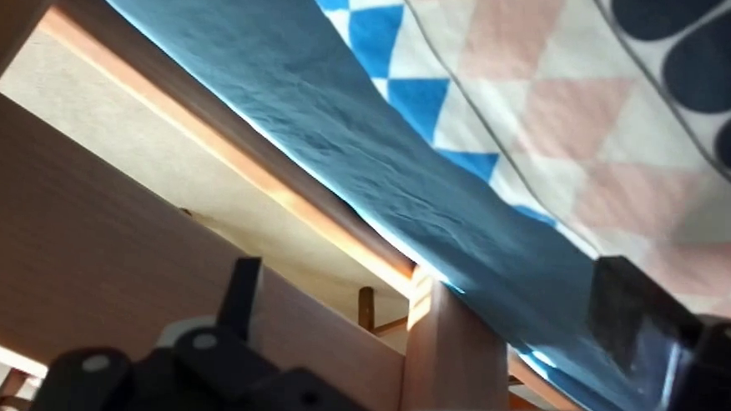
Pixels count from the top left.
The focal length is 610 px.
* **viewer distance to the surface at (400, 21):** 17 centimetres
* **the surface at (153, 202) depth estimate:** 40 centimetres
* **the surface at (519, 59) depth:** 15 centimetres
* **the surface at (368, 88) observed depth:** 37 centimetres
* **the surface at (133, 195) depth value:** 39 centimetres
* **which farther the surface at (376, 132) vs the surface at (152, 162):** the surface at (152, 162)
